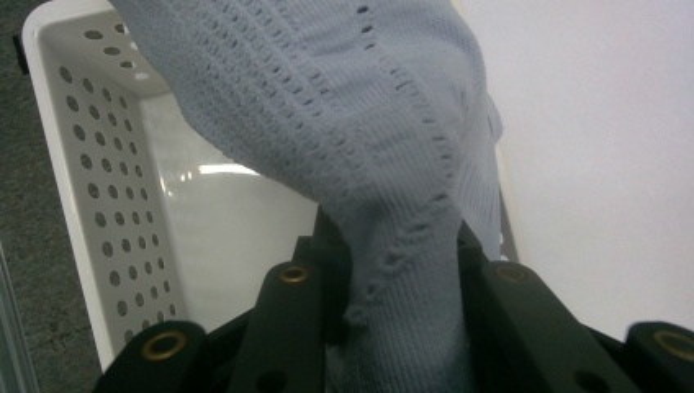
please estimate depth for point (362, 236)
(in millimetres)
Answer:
About 80 mm from the camera.
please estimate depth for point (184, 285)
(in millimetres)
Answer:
About 242 mm from the camera.
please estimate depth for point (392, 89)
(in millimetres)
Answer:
About 83 mm from the camera.
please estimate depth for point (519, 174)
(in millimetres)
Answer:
About 272 mm from the camera.
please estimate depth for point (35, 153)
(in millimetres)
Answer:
About 843 mm from the camera.
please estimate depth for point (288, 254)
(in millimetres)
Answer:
About 249 mm from the camera.
